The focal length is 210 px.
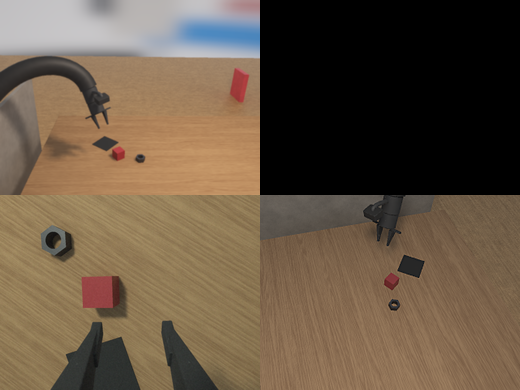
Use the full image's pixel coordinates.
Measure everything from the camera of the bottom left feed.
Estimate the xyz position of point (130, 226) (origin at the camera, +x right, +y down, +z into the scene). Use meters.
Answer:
(0.000, -0.097, 0.315)

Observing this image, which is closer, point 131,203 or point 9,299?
point 131,203

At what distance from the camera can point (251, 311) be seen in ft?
0.973

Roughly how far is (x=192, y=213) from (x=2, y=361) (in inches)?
15.36

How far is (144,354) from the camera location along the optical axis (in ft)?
1.072

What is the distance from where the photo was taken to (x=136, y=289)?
1.053ft

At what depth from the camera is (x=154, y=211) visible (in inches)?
12.11

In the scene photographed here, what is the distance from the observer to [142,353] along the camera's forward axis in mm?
327

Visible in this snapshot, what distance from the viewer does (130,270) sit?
0.320 m

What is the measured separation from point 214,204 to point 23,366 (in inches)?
15.40

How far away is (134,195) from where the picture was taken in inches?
12.21

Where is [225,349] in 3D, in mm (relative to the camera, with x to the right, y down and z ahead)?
(137, 82, 307)

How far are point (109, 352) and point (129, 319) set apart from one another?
0.061 meters

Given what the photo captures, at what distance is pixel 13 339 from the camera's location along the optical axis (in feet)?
1.190

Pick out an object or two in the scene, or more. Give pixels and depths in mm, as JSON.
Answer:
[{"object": "block", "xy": [100, 292], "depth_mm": 286}, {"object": "nut", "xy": [49, 238], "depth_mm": 326}, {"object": "tile", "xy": [113, 367], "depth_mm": 335}]

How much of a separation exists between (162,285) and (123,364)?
136 millimetres

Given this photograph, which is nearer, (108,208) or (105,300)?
(105,300)

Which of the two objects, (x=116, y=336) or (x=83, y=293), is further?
(x=116, y=336)
